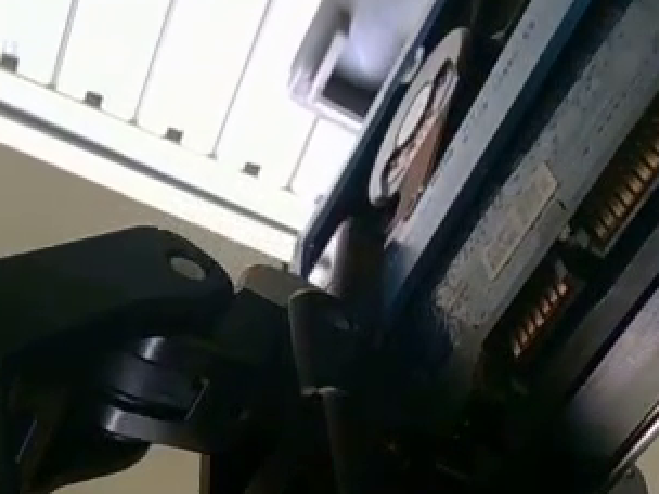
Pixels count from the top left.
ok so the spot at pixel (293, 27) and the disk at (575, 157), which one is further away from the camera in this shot the spot at pixel (293, 27)
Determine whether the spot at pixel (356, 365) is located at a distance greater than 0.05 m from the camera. yes
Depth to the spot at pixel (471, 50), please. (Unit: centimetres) 15.6 cm
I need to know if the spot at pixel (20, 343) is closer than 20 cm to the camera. yes
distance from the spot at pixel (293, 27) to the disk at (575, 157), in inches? 12.4 in
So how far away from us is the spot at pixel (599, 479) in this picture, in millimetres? 103 mm
